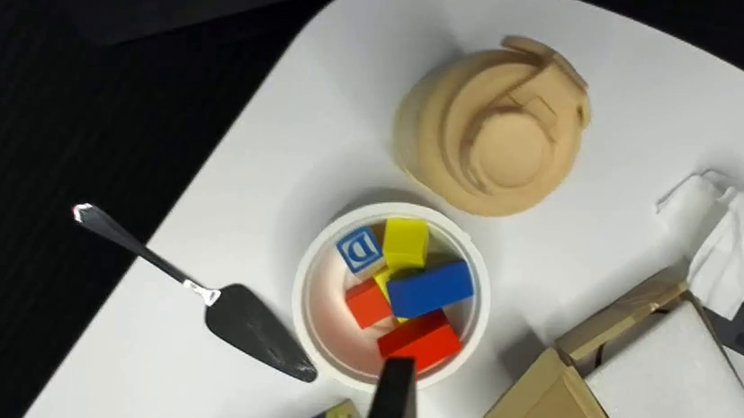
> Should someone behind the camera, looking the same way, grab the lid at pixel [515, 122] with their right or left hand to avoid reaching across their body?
right
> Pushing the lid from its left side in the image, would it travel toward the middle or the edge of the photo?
the edge
